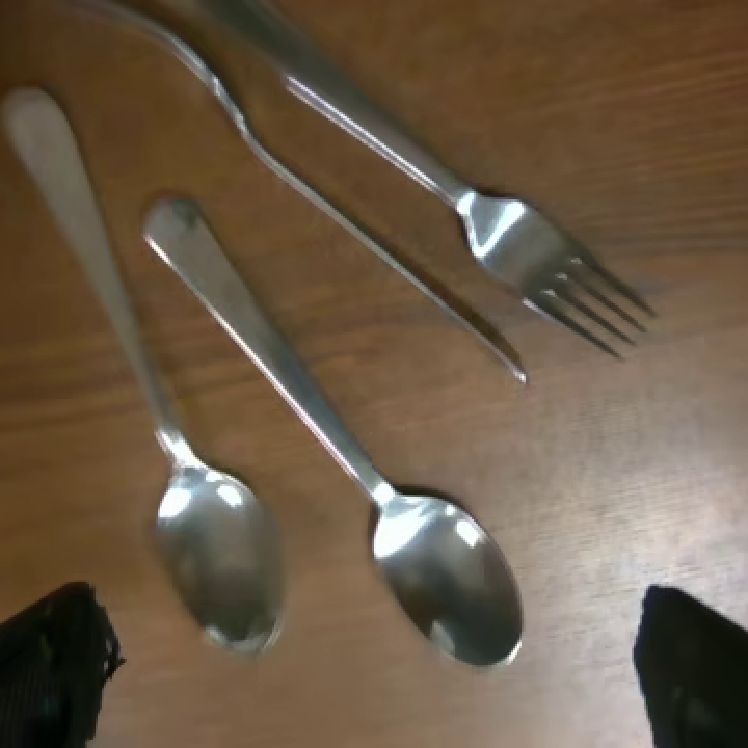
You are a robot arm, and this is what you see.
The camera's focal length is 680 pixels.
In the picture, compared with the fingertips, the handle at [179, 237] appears higher.
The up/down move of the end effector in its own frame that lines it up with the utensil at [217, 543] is 3.4 inches down.
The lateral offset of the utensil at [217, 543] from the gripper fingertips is 2.2 inches to the left.
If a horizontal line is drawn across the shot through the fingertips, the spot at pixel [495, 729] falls below it.
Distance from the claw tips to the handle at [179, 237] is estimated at 6.4 inches.
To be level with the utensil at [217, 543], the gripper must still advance 4.9 inches.
